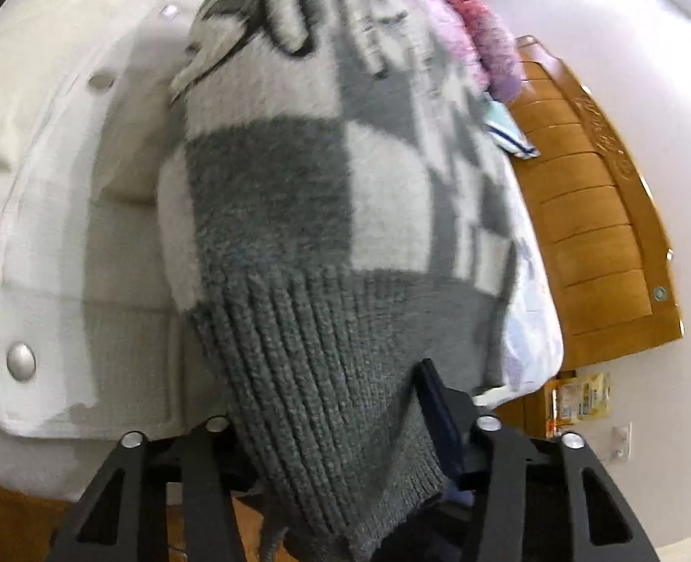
[request] How far off is pixel [534, 352] from whoever took this picture?
[reply] 59.1 cm
[request] Measure how far pixel [316, 524] and pixel [199, 489] are from each other.
[reply] 4.5 cm
[request] Which of pixel [199, 489] or pixel [316, 524] is the shorter distance from the camera?
[reply] pixel [199, 489]
[request] Let me check the distance from pixel [126, 278] to pixel [520, 451].
[reply] 14.7 cm
